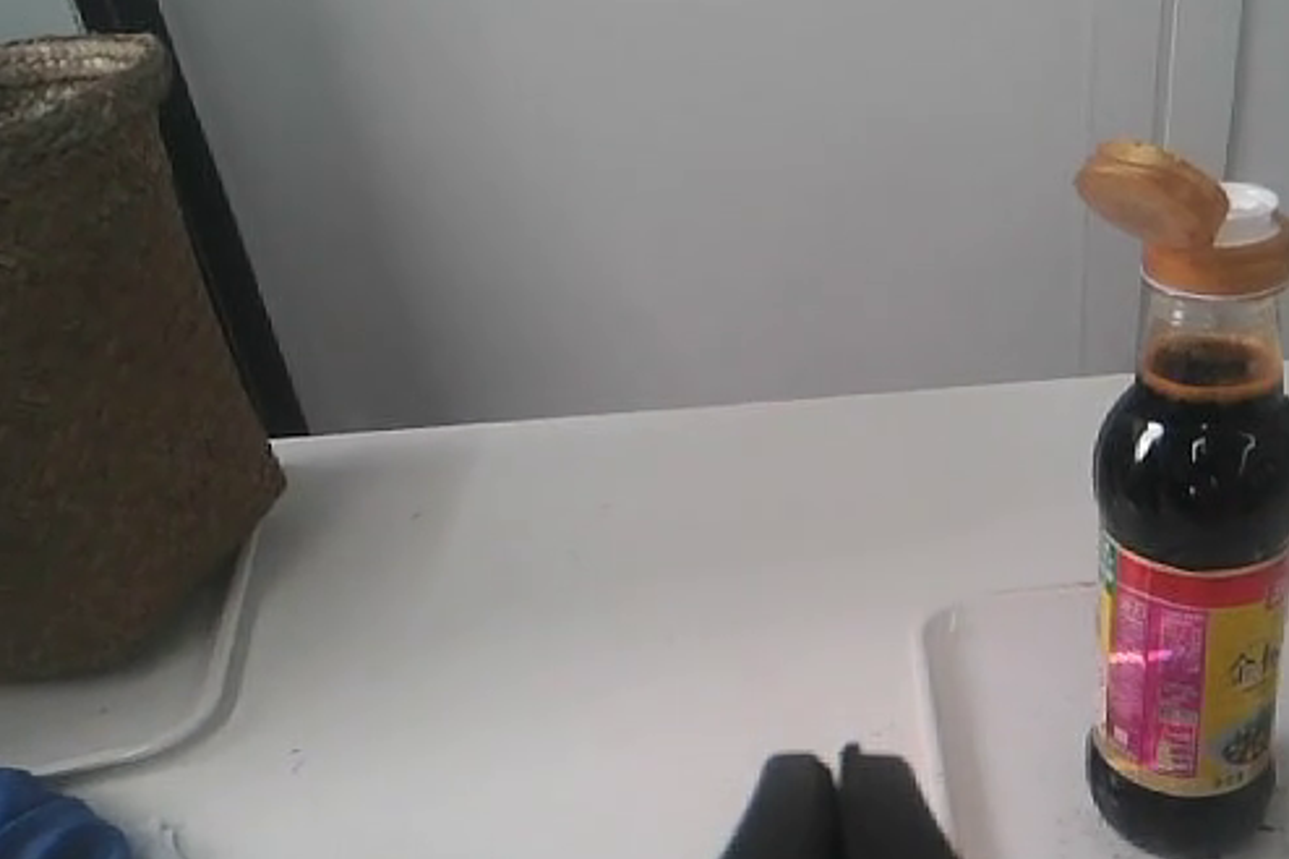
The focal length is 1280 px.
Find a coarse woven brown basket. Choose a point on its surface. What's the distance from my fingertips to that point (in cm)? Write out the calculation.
Where the fingertips would meet: pixel (838, 845), depth ≈ 12.0 cm
Coarse woven brown basket: pixel (105, 351), depth ≈ 54.9 cm
Forward = object depth - fingertip depth = 54.9 - 12.0 = 42.9 cm
Right of the fingertips ≈ -30.4 cm
Down from the fingertips ≈ -9.6 cm
Total distance = sqrt(forward^2 + right^2 + down^2) = sqrt(42.9^2 + (-30.4)^2 + (-9.6)^2) = 53.4 cm
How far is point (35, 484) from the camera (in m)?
0.535
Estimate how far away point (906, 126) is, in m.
1.054
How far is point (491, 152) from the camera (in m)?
1.088
